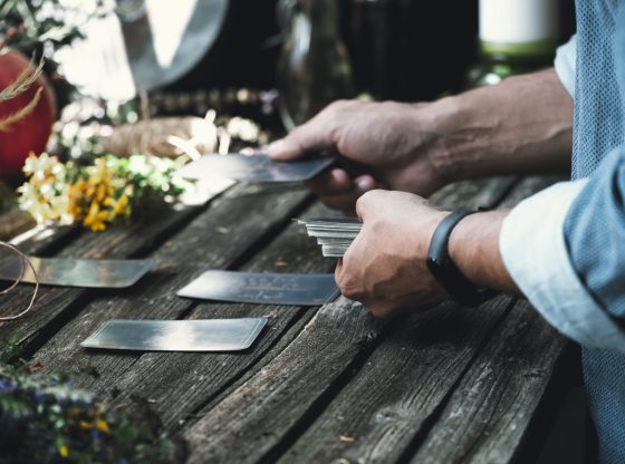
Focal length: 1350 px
Q: The ball of twine at x=161, y=136 length (m)?
A: roughly 0.111 m
Q: What is the longest measurement of the tarot card at x=176, y=335 (m)?
A: roughly 0.117 m
Q: Work out whether the tarot card at x=176, y=335 or the ball of twine at x=161, y=136 is the more distant one.
A: the ball of twine
Q: For this image, determine the depth of the flower arrangement at x=96, y=189. In m, please.
A: roughly 1.084 m
